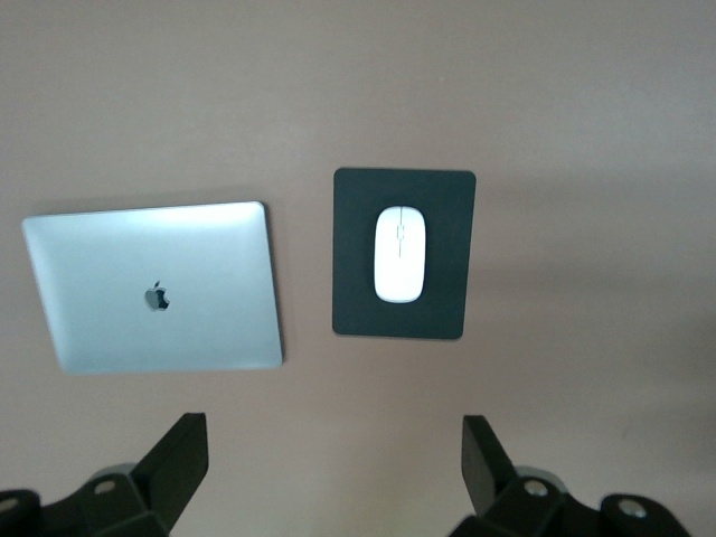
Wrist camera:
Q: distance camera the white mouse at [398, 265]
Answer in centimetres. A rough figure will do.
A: about 51 cm
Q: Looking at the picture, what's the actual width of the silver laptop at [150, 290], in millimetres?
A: about 212 mm
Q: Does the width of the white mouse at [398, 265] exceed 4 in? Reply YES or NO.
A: NO
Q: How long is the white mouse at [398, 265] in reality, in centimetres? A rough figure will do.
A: about 11 cm
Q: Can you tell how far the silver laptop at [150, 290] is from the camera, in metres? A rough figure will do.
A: about 0.54 m
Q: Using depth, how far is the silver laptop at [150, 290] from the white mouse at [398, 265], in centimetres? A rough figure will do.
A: about 31 cm
